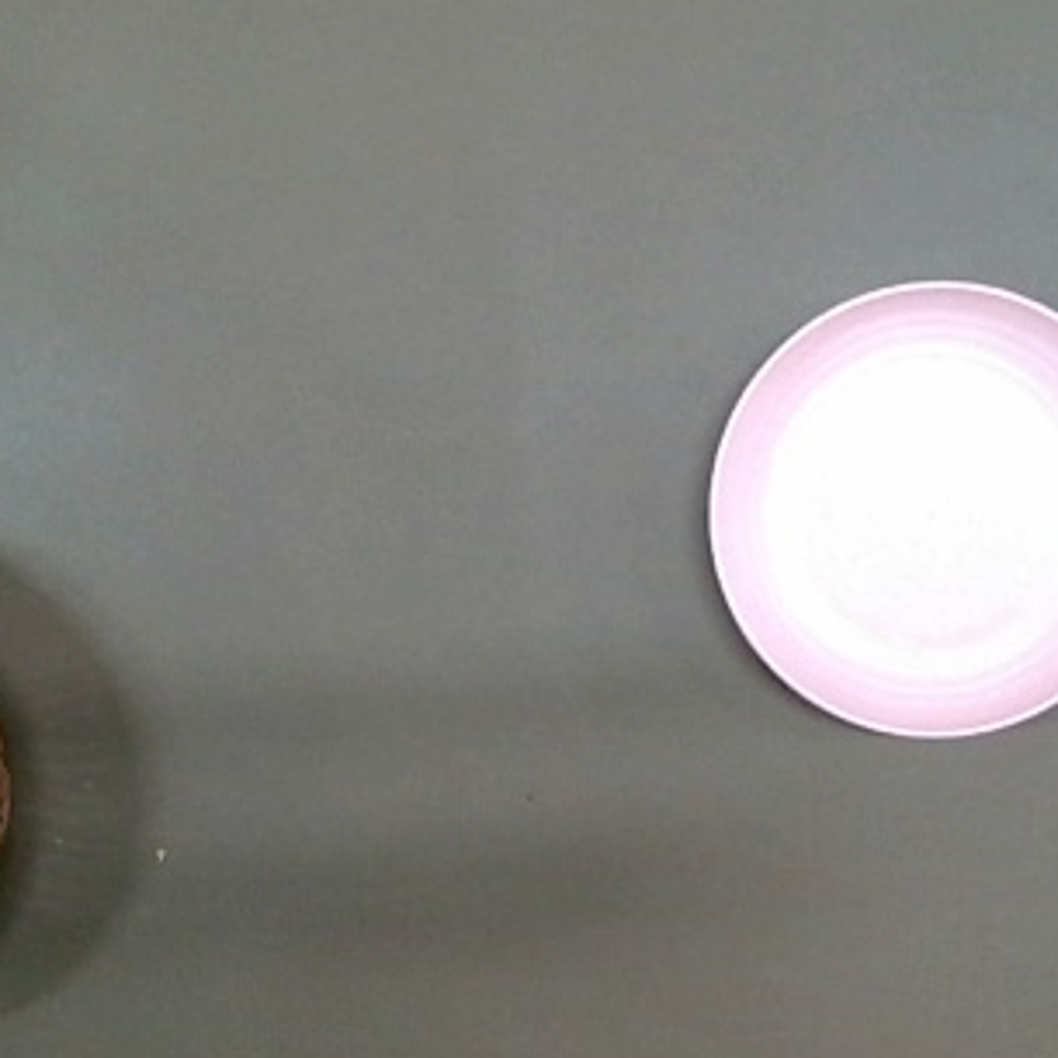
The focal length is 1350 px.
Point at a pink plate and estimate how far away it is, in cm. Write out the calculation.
Position in the image: (934, 494)
Endpoints: (938, 282), (938, 737)
Span in pixels = 737 - 282 = 455 px
Physical span ≈ 19.9 cm
Distance = focal length · physical span / span in pixels = 1350 · 19.9 / 455 = 59.0 cm
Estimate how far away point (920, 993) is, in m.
0.629
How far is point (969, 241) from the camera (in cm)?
59.2
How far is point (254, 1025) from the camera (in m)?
0.651
